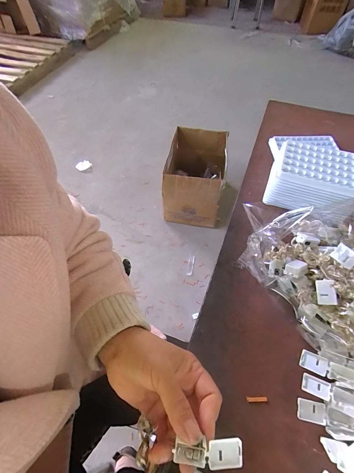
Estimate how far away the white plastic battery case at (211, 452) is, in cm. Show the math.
Edge pixels: (172, 455), (242, 453)
True size ≈ 5.7 cm
Size in pixels = √((242 − 172)² + (455 − 453)²) = 70 px
Focal length ≈ 250 px
Depth = focal length × true size / size in pixels = 250 × 5.7 / 70 = 20.4 cm
